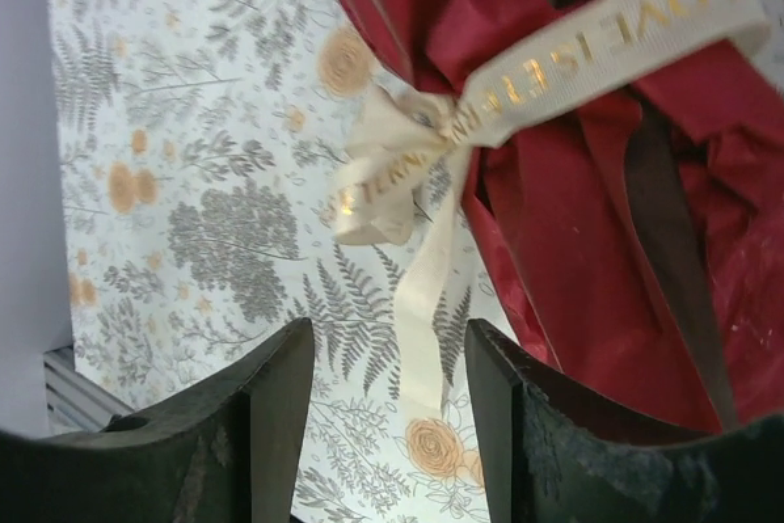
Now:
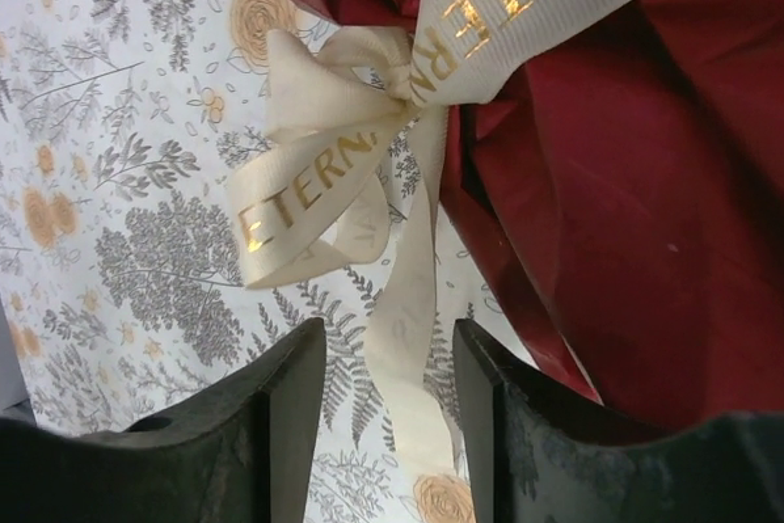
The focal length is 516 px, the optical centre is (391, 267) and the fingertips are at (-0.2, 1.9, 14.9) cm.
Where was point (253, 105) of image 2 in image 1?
[327, 123]
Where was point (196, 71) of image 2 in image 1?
[285, 91]
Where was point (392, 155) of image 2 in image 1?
[427, 173]
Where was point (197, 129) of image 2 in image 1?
[278, 134]
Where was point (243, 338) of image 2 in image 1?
[285, 301]
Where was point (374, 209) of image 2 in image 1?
[402, 211]
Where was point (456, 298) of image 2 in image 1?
[459, 281]
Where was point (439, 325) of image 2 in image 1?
[444, 301]
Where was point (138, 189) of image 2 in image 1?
[218, 174]
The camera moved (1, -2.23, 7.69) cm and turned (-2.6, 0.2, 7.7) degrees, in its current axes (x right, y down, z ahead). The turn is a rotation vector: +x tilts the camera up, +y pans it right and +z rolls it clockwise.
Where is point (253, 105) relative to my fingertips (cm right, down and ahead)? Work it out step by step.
Match in image 1: (327, 123)
Lens distortion: small
With the camera's turn undone = (327, 123) rotated by (2.6, -0.2, -7.7) degrees = (304, 108)
Shift in x = 304 - 253 = 51 px
Pixels from centre = 304 - 391 = -87 px
Depth = (focal length × move right - pixels from centre × move ahead) / shift = (516 × 1 - (-87) × 7.69) / 51 = (516 - (-669.03)) / 51 = 1185.03 / 51 = 23.2 cm
Right of the camera = (x - centre x) × depth / focal length = (253 - 391) × 23.2 / 516 = -6.2 cm
Down from the camera = (y - centre y) × depth / focal length = (105 - 267) × 23.2 / 516 = -7.3 cm
From the fingertips = (right, down, depth) - fingertips = (-6.2, -7.3, 23.2) - (-0.2, 1.9, 14.9) = (-6.0, -9.2, 8.3) cm
Would closing now pinch that exact spot? no
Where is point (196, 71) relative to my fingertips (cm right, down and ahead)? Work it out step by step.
Match in image 1: (285, 91)
Lens distortion: small
With the camera's turn undone = (285, 91) rotated by (2.6, -0.2, -7.7) degrees = (257, 81)
Shift in x = 257 - 196 = 61 px
Pixels from centre = 257 - 391 = -134 px
Depth = (focal length × move right - pixels from centre × move ahead) / shift = (516 × 1 - (-134) × 7.69) / 61 = (516 - (-1030.46)) / 61 = 1546.46 / 61 = 25.4 cm
Right of the camera ≈ -9.8 cm
Down from the camera ≈ -9.8 cm
From the fingertips = (right, down, depth) - fingertips = (-9.8, -9.8, 25.4) - (-0.2, 1.9, 14.9) = (-9.6, -11.7, 10.5) cm
Would closing now pinch that exact spot? no
